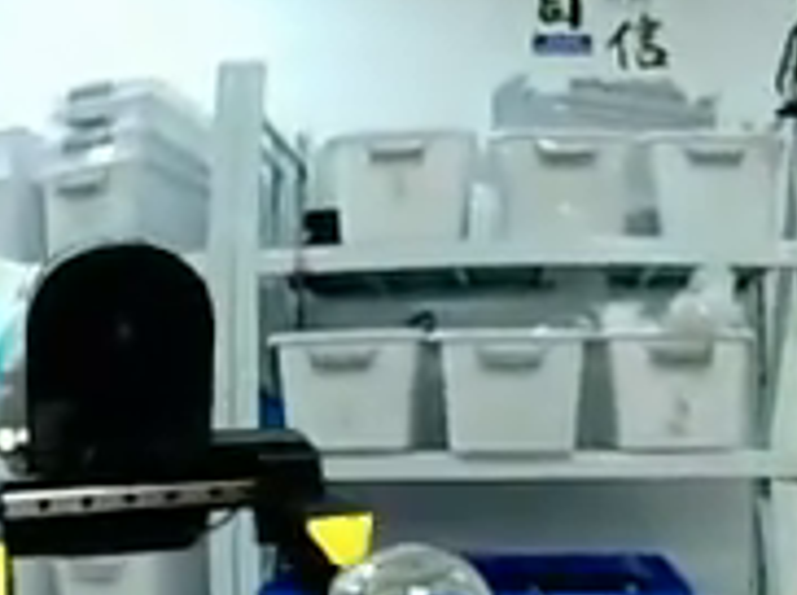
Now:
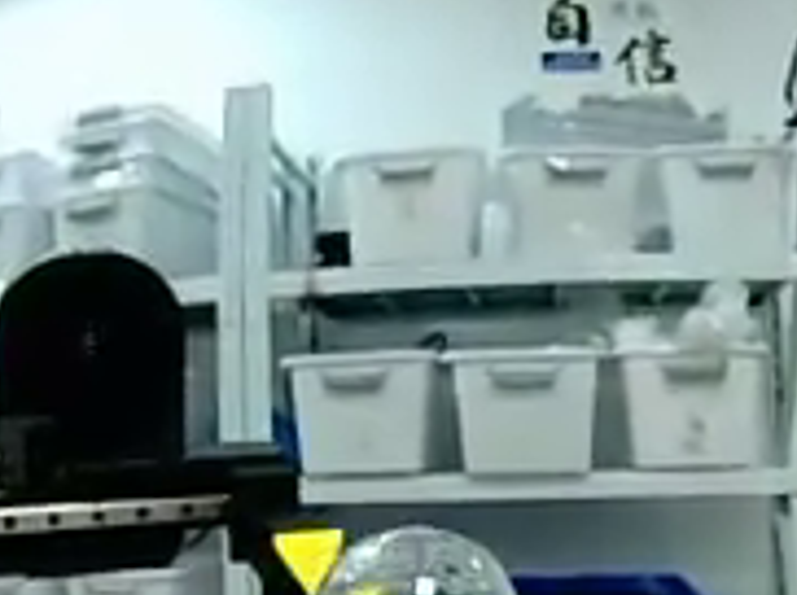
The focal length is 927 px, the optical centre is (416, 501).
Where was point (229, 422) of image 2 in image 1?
[222, 397]
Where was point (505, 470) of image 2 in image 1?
[490, 449]
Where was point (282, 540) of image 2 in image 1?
[316, 526]
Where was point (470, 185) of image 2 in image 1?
[461, 166]
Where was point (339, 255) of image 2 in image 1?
[328, 234]
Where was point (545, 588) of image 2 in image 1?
[528, 567]
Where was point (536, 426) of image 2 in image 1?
[522, 406]
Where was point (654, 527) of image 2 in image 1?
[638, 507]
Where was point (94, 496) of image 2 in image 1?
[124, 479]
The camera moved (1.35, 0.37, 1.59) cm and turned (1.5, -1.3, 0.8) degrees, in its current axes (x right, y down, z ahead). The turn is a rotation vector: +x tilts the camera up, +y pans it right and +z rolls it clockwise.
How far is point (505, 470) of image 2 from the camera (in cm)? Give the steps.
Match in image 1: (490, 449)
Lens distortion: small
With the camera's turn undone = (490, 449) rotated by (-1.5, 1.3, -0.8) degrees = (511, 472)
Disparity in x = 511 - 505 = 6 px, too small to triangulate
Depth by eye: about 172.1 cm
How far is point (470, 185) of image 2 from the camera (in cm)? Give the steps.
Match in image 1: (461, 166)
Lens distortion: too large to triangulate
Depth by eye: about 176.0 cm
